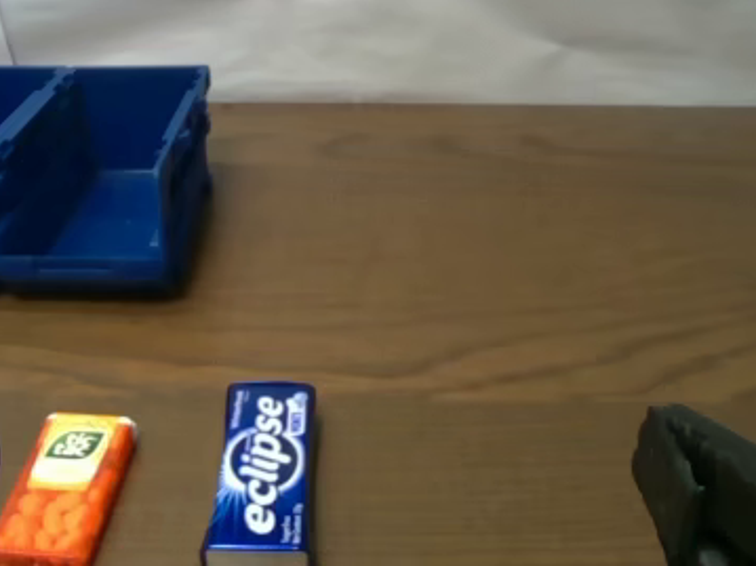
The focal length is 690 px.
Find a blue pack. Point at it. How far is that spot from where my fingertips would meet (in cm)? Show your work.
Where the fingertips would meet: pixel (324, 405), depth ~ 9.9 cm
Blue pack: pixel (264, 472), depth ~ 25.8 cm
Forward = object depth - fingertip depth = 25.8 - 9.9 = 15.9 cm
Right of the fingertips ~ -2.2 cm
Down from the fingertips ~ 7.4 cm
Distance = sqrt(forward**2 + right**2 + down**2) = sqrt(15.9**2 + (-2.2)**2 + 7.4**2) = 17.7 cm
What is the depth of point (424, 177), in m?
0.495
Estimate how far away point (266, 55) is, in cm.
57.2
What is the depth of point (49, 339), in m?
0.354
